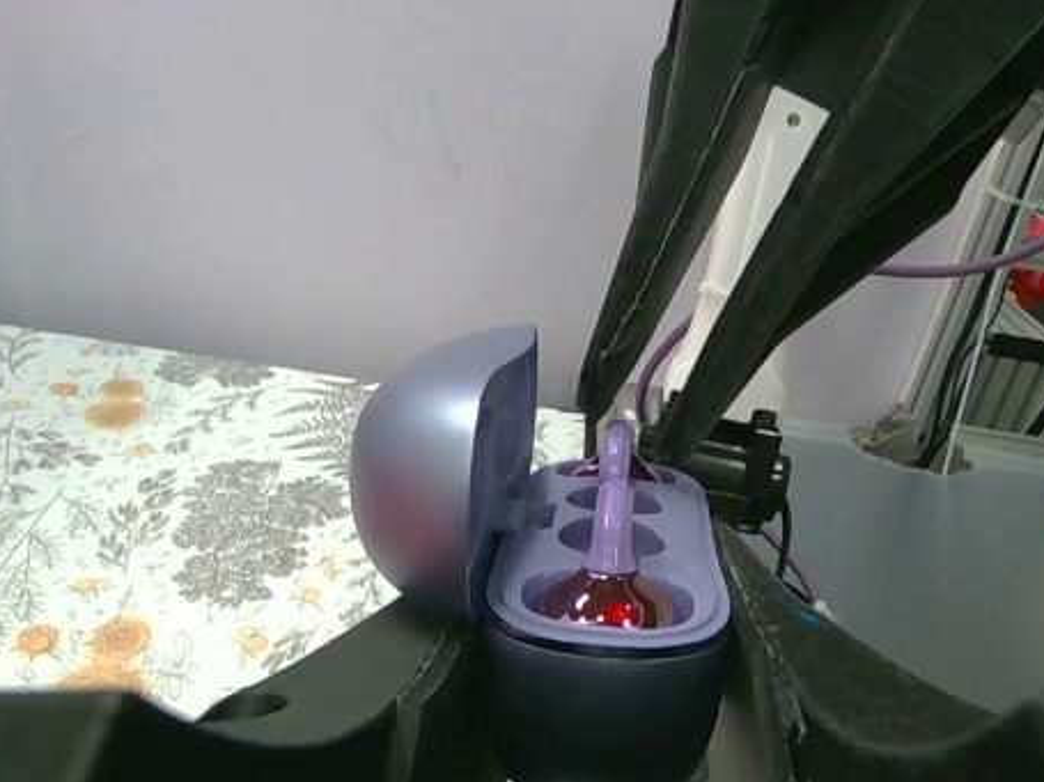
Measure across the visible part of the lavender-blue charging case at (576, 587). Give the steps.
Physical size ≈ 5.3 cm
Edges: (428, 354), (691, 768)
Apparent size = √((691 - 428)² + (768 - 354)²) = 490 px
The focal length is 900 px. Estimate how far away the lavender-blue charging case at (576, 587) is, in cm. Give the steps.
Distance = focal length × physical size / apparent size = 900 × 5.3 / 490 = 9.7 cm
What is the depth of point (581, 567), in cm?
10.1
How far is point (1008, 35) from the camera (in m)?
0.11
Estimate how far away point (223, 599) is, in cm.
50.8
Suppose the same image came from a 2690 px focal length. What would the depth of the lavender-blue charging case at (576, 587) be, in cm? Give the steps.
Distance = focal length × physical size / apparent size = 2690 × 5.3 / 490 = 29.1 cm
